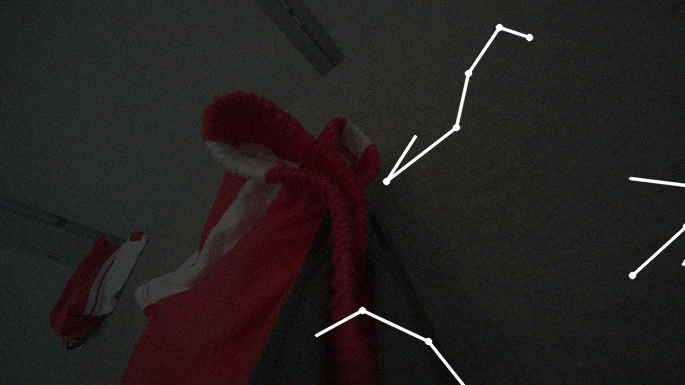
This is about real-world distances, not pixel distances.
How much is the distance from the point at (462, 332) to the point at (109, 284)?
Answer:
~20.6 in
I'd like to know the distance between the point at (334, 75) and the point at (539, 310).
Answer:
~10.7 in
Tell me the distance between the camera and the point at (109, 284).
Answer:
~15.9 in
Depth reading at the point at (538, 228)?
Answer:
~4.1 in
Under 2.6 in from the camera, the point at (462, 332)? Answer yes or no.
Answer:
no
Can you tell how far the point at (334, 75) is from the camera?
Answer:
~11.4 in
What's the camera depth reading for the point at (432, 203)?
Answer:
~5.4 in
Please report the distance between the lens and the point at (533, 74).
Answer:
~5.5 in
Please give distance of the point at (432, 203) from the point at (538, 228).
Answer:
~1.8 in
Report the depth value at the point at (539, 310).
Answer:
~3.7 in
